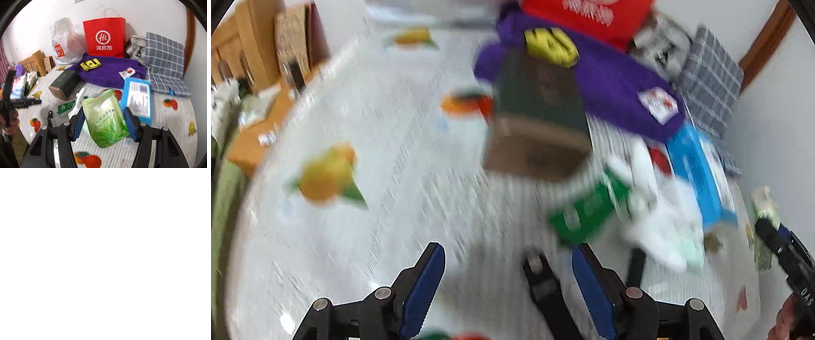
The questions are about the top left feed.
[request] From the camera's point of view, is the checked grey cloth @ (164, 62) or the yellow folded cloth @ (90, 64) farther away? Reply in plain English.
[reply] Of the yellow folded cloth @ (90, 64) and the checked grey cloth @ (164, 62), the one with the larger depth is the yellow folded cloth.
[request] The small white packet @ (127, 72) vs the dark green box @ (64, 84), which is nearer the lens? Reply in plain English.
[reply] When the small white packet @ (127, 72) and the dark green box @ (64, 84) are compared by distance to the camera, the closer is the dark green box.
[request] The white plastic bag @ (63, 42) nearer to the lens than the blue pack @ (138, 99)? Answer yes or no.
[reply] No.
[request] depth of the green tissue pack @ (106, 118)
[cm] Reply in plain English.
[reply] The distance from the camera to the green tissue pack @ (106, 118) is 9.2 cm.
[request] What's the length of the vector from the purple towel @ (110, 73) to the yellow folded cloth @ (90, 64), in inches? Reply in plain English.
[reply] The distance from the purple towel @ (110, 73) to the yellow folded cloth @ (90, 64) is 5.4 in.
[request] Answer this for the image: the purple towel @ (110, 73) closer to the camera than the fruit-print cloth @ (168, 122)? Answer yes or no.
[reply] No.
